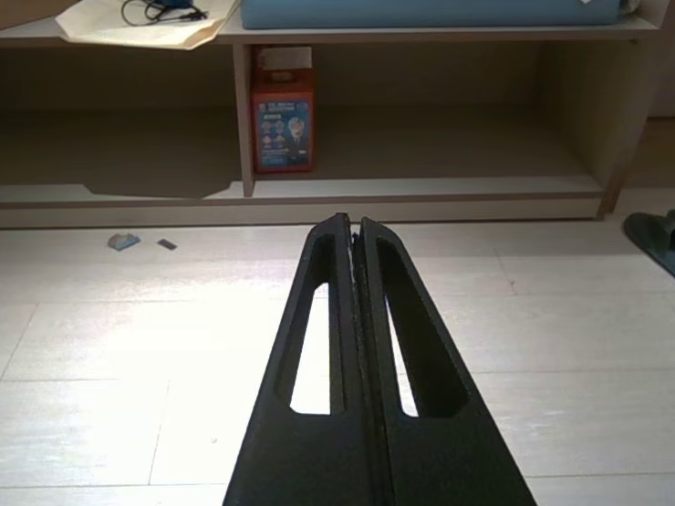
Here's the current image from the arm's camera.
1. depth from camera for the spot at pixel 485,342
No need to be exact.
1.1 m
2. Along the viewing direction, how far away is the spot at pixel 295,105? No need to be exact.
1.3 m
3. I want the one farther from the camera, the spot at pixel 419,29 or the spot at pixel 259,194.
the spot at pixel 259,194
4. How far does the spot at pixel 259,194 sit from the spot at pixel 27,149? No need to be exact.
0.6 m
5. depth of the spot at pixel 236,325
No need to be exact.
1.1 m
